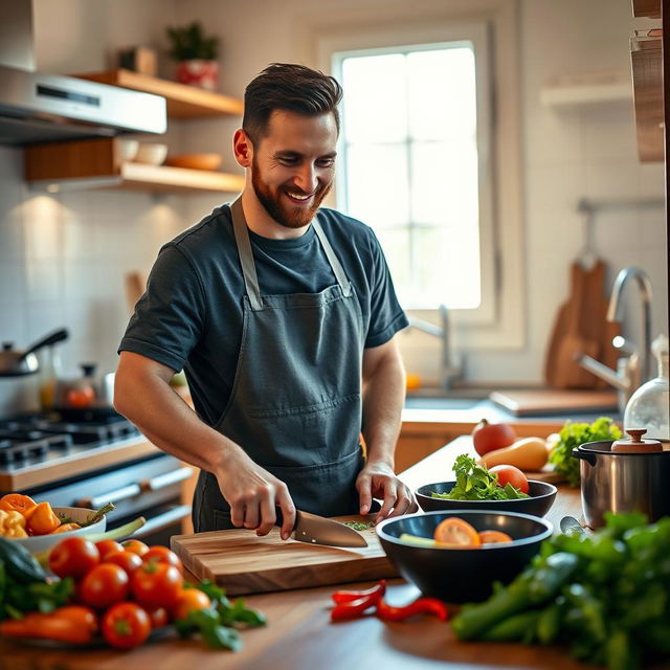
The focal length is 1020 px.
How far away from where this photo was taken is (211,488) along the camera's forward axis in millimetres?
2080

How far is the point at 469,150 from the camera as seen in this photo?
13.7 feet

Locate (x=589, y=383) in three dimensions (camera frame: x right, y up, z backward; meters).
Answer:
(0.98, -0.19, -3.91)

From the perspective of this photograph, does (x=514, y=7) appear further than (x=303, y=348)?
Yes

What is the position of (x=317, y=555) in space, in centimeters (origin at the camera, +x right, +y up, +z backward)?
(-3, -33, -155)

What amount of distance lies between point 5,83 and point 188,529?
1.66 m

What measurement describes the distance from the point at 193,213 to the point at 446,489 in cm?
307

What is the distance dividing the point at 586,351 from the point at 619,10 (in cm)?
128

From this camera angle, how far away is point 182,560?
1.62 m

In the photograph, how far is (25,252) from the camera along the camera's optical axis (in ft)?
12.1

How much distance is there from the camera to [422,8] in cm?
409

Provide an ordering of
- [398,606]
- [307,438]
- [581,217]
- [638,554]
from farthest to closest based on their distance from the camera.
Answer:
[581,217]
[307,438]
[398,606]
[638,554]

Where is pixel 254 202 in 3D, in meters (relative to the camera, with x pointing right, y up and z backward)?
(-0.16, 0.27, -2.07)

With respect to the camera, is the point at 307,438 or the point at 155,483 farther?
the point at 155,483

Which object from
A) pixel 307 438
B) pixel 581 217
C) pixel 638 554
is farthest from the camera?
pixel 581 217

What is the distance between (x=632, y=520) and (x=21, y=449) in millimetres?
2141

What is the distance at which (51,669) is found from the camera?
119 cm

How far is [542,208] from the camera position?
401 centimetres

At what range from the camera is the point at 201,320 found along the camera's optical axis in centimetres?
197

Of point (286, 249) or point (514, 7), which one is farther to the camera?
point (514, 7)

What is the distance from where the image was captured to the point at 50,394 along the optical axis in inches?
146

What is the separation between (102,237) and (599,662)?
3.29 meters

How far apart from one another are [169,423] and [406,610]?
63 centimetres
